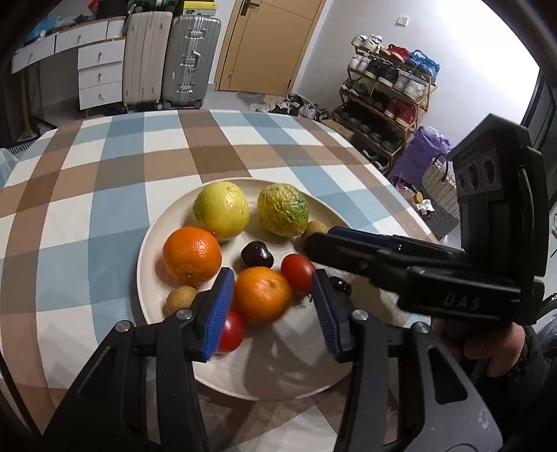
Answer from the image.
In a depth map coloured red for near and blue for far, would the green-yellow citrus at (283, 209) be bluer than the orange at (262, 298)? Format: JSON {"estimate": "yes"}
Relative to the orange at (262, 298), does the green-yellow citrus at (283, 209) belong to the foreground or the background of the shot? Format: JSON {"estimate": "the background"}
